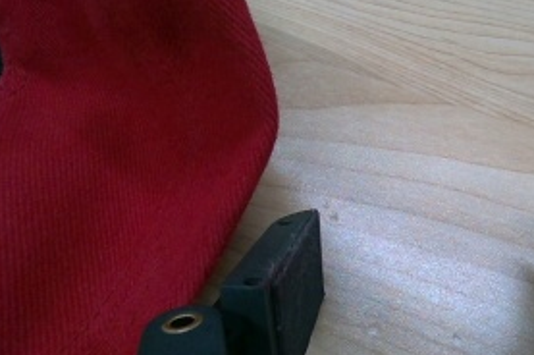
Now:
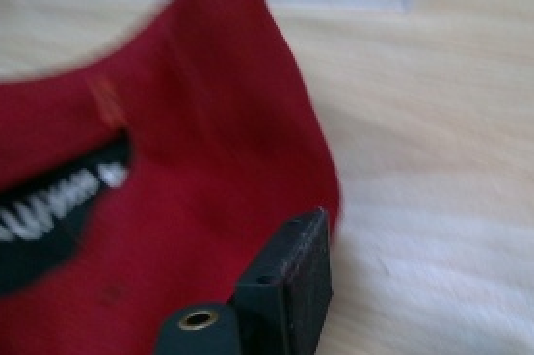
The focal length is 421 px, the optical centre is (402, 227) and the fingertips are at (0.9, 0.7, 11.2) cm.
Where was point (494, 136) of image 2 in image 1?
[463, 69]
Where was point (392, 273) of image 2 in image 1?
[341, 217]
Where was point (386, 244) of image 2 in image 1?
[334, 184]
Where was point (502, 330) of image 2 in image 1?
[472, 286]
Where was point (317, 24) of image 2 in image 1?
out of view
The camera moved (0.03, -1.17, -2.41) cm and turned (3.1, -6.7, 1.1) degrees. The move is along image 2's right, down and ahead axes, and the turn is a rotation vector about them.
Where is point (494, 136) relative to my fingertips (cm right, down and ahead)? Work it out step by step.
In image 1: (463, 69)
Lens distortion: small
Corrected for the turn = (463, 69) rotated by (-3.1, 6.7, -1.1) degrees = (510, 90)
Shift in y = 90 − 136 = -46 px
Pixels from centre = 90 − 227 = -137 px
Depth = (focal length × move down − pixels from centre × move ahead) / shift = (421 × (-1.17) − (-137) × (-2.41)) / (-46) = (-492.57 − 330.17) / (-46) = -822.74 / (-46) = 17.9 cm
Right of the camera = (x − centre x) × depth / focal length = (494 − 402) × 17.9 / 421 = 3.9 cm
Down from the camera = (y − centre y) × depth / focal length = (136 − 227) × 17.9 / 421 = -3.9 cm
Offset = (right, down, depth) − fingertips = (3.9, -3.9, 17.9) − (0.9, 0.7, 11.2) = (3.0, -4.6, 6.7) cm
Between the fingers? no
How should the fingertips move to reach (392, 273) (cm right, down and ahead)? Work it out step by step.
In image 1: (341, 217)
Lens distortion: small
Corrected for the turn = (341, 217) rotated by (-3.1, 6.7, -1.1) degrees = (391, 240)
Shift in y = 240 − 273 = -33 px
Pixels from centre = 240 − 227 = 13 px
Depth = (focal length × move down − pixels from centre × move ahead) / shift = (421 × (-1.17) − 13 × (-2.41)) / (-33) = (-492.57 − (-31.33)) / (-33) = -461.24 / (-33) = 14.0 cm
Right of the camera = (x − centre x) × depth / focal length = (392 − 402) × 14.0 / 421 = -0.3 cm
Down from the camera = (y − centre y) × depth / focal length = (273 − 227) × 14.0 / 421 = 1.5 cm
Offset = (right, down, depth) − fingertips = (-0.3, 1.5, 14.0) − (0.9, 0.7, 11.2) = (-1.2, 0.8, 2.8) cm
Between the fingers? no
